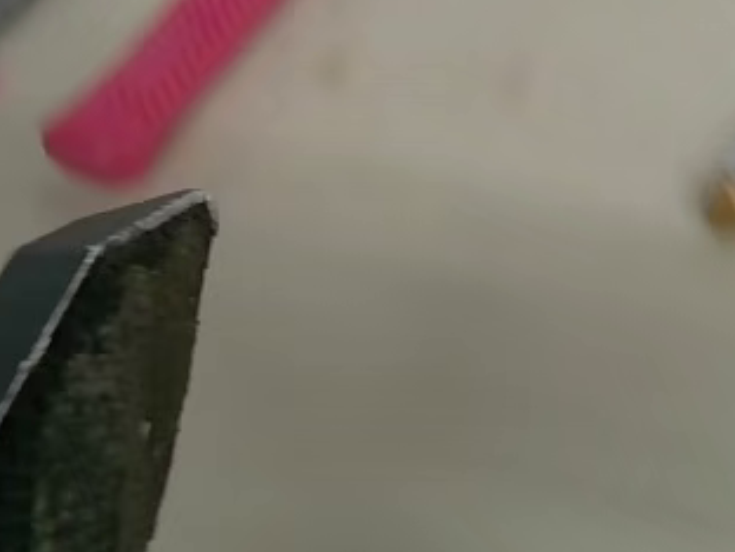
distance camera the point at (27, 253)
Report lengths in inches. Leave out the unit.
3.0

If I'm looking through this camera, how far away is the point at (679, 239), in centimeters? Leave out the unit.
18.3

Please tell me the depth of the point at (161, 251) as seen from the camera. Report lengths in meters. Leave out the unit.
0.088

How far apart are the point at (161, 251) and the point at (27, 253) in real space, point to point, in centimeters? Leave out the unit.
1.5

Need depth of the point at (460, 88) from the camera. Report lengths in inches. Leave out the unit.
8.5

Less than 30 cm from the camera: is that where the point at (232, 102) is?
yep

